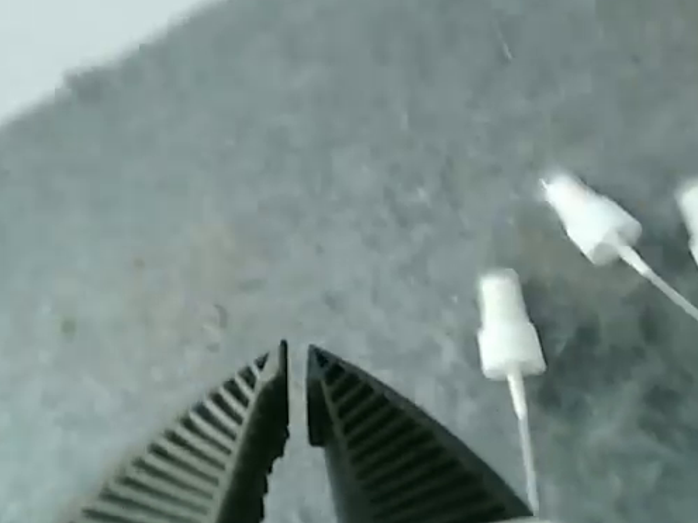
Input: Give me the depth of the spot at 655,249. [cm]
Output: roughly 25.0 centimetres
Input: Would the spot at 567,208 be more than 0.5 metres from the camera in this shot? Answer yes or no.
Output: no
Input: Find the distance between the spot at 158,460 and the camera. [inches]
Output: roughly 3.6 inches
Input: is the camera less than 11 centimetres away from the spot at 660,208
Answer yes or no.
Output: no
